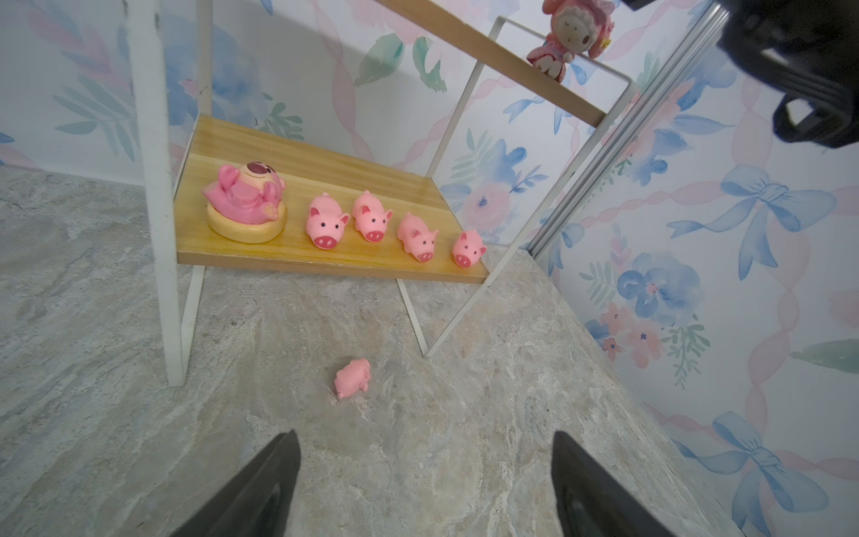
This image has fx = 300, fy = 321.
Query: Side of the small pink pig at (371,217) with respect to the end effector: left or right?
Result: Measured against the claw, the small pink pig at (371,217) lies left.
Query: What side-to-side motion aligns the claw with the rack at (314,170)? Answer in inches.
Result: To be in line with the rack at (314,170), the fingertips should slide 4.7 in left.
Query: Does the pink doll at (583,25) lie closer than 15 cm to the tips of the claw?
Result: No.
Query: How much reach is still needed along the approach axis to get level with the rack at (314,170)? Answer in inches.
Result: The approach-axis offset between the TCP and the rack at (314,170) is 11.1 in.
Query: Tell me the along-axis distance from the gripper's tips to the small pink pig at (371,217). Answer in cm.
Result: Projected onto the approach axis, the distance from the fingertips to the small pink pig at (371,217) comes to 20.7 cm.
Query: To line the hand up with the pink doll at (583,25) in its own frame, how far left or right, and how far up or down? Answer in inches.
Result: The alignment correction needed for the pink doll at (583,25) in gripper coordinates is 4.9 in right and 5.7 in up.
